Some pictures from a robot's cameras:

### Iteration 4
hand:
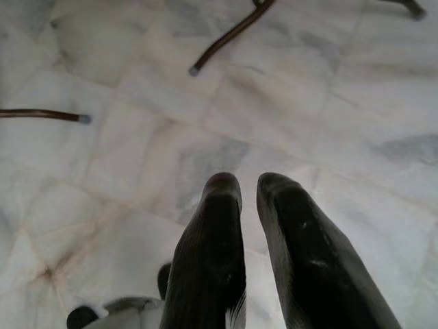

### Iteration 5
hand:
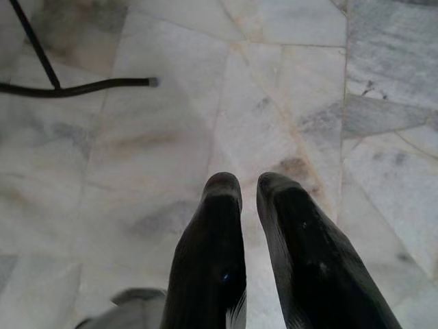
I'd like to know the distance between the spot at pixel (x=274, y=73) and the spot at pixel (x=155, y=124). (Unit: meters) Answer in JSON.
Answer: {"answer_m": 0.359}
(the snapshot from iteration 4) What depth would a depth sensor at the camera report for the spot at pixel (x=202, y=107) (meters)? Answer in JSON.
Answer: {"answer_m": 0.773}
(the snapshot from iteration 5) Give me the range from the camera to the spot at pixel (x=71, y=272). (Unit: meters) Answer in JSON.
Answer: {"answer_m": 0.687}
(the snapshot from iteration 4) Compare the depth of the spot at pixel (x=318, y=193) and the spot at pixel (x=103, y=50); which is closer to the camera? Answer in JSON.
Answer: {"answer": "spot at pixel (x=318, y=193)"}
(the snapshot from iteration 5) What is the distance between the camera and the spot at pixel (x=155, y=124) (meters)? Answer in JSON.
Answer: {"answer_m": 0.772}
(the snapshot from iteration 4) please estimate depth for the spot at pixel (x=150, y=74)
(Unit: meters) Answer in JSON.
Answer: {"answer_m": 0.841}
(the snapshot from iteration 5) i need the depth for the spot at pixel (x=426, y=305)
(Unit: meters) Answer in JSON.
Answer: {"answer_m": 0.611}
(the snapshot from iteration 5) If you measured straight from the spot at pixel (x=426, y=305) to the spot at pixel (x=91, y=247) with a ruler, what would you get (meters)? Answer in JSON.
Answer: {"answer_m": 0.788}
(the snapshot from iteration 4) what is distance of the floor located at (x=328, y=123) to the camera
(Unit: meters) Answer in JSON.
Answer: {"answer_m": 0.728}
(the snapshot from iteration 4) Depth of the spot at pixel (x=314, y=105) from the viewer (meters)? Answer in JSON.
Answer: {"answer_m": 0.749}
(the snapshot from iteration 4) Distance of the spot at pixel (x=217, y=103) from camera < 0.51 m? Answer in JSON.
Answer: {"answer": false}
